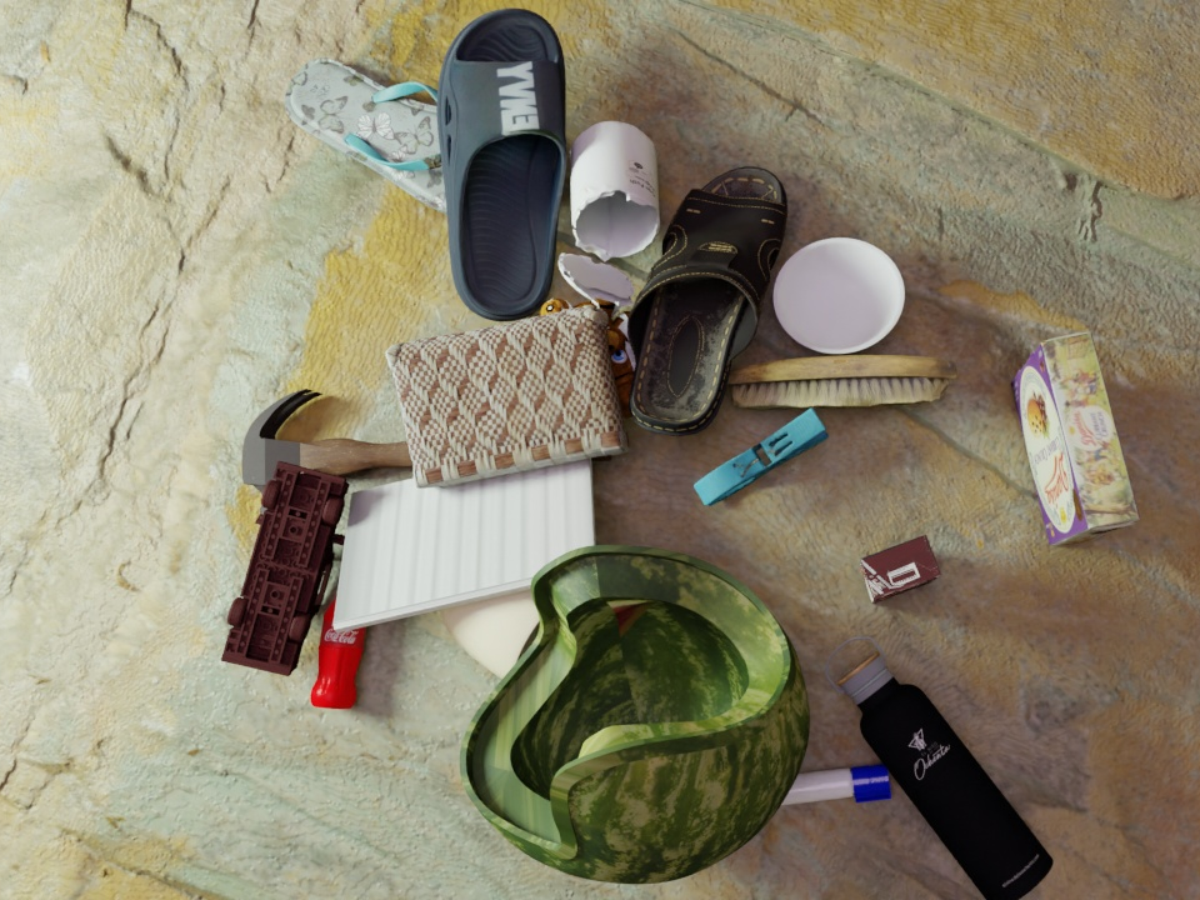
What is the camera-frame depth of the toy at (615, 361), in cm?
98.5
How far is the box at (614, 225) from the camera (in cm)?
97.1
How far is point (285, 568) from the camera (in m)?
0.94
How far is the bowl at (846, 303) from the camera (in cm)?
98.3
